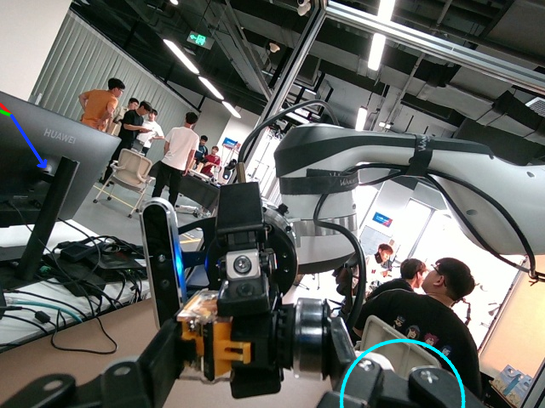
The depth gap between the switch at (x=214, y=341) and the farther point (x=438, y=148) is 24.2 centimeters.
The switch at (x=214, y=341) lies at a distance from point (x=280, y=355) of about 2.9 centimeters.
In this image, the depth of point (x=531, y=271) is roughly 41.2 centimeters.
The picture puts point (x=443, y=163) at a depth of 38.2 centimeters.
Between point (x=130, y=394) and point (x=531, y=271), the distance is 48.4 centimeters.
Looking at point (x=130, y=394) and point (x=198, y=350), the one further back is point (x=198, y=350).
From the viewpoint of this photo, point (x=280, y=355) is 14.1 centimeters away.
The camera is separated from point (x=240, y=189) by 19.7 centimeters.
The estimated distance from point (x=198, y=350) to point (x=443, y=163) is 35.1 centimeters.
